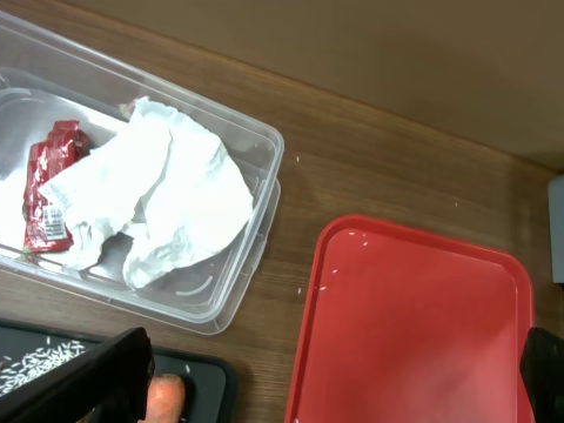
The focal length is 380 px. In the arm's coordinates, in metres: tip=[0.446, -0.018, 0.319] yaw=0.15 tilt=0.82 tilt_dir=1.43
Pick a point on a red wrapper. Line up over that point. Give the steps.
Red wrapper: pixel (59, 152)
Spot straight below the gripper: (244, 340)
Error right in the image ≈ -0.192 m
Error up in the image ≈ 0.169 m
Image right, in the arm's axes = (cos(yaw), sin(yaw)) = (cos(0.15), sin(0.15)) = (0.989, 0.149)
Image up, in the arm's axes = (-sin(yaw), cos(yaw)) = (-0.149, 0.989)
Move = error right × image right + error up × image up = -0.192 × (0.989, 0.149) + 0.169 × (-0.149, 0.989) = (-0.215, 0.139) m
New position = tip + move = (0.446, -0.018) + (-0.215, 0.139) = (0.231, 0.121) m
Length of the move = √((-0.215)² + 0.139²) = 0.256 m
Lined up before the move (within 0.02 m)? 0.256 ≥ 0.02, so no
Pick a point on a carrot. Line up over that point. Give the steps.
Carrot: pixel (166, 397)
Spot straight below the gripper: (244, 340)
Error right in the image ≈ -0.065 m
Error up in the image ≈ -0.049 m
Image right, in the arm's axes = (cos(yaw), sin(yaw)) = (cos(0.15), sin(0.15)) = (0.989, 0.149)
Image up, in the arm's axes = (-sin(yaw), cos(yaw)) = (-0.149, 0.989)
Move = error right × image right + error up × image up = -0.065 × (0.989, 0.149) + (-0.049) × (-0.149, 0.989) = (-0.057, -0.058) m
New position = tip + move = (0.446, -0.018) + (-0.057, -0.058) = (0.389, -0.076) m
Length of the move = √((-0.057)² + (-0.058)²) = 0.081 m
Lined up before the move (within 0.02 m)? 0.081 ≥ 0.02, so no
